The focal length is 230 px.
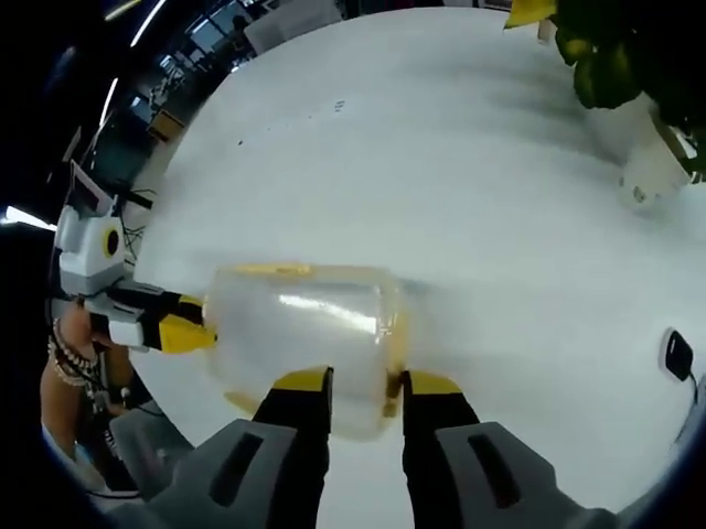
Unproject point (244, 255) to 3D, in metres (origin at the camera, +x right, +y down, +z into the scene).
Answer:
(-0.150, -0.017, 0.269)

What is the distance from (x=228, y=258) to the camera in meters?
0.279

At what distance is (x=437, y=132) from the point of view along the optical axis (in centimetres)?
21.6

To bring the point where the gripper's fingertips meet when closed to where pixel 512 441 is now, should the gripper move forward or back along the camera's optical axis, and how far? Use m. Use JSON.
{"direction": "back", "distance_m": 0.084}

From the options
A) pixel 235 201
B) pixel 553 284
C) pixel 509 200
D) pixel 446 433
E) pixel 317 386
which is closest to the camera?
pixel 446 433

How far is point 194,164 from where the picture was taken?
1.381 feet

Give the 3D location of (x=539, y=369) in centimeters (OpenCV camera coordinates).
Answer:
(14.6, 8.4, 13.8)

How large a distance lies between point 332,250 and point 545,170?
0.237 metres

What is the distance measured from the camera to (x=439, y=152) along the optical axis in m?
0.210

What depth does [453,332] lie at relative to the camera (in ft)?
0.565

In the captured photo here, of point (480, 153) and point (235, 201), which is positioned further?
point (235, 201)

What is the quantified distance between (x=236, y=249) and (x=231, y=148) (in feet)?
0.803

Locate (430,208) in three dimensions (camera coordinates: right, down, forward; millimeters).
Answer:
(62, -54, 201)

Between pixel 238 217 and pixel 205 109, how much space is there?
717mm

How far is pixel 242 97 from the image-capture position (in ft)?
1.439

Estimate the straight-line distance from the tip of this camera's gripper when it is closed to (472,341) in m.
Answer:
0.085

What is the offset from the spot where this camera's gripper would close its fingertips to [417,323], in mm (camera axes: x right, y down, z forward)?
(33, -10, 56)

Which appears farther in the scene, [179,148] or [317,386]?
[179,148]

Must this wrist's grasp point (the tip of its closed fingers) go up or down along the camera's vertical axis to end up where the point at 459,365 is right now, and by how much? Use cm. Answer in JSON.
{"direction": "down", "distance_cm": 2.2}

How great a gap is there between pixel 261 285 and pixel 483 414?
0.215 metres

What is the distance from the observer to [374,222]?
8.55 inches

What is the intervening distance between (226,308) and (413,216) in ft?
0.617

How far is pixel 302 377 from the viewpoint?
0.308 feet

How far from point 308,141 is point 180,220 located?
0.333 metres

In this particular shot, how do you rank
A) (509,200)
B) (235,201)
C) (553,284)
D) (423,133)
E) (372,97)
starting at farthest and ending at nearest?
(235,201), (372,97), (423,133), (509,200), (553,284)

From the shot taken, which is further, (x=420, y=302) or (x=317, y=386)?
(x=420, y=302)

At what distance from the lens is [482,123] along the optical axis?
0.200 metres
